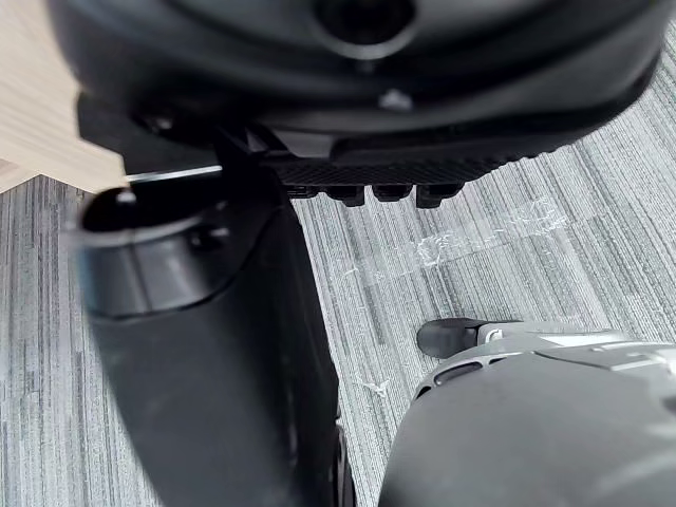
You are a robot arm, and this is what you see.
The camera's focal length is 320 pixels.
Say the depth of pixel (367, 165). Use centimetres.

7.5 centimetres.

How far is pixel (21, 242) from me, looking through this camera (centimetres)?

76.8 centimetres.

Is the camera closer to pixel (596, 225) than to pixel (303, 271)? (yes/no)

No.

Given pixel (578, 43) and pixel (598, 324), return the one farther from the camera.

Pixel (598, 324).

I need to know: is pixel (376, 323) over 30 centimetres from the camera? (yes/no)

Yes.

